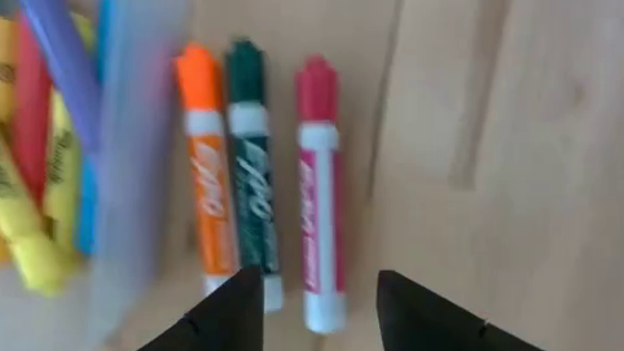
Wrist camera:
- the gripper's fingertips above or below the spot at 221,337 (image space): Above
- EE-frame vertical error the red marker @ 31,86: 4.5 centimeters up
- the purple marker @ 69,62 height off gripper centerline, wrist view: 5.5 centimeters up
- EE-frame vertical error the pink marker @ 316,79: 4.8 centimeters up
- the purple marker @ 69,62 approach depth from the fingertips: 8.2 centimeters
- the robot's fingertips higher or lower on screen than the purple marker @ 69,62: Lower
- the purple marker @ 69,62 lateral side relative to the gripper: Left
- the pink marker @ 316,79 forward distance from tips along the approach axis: 8.8 centimeters
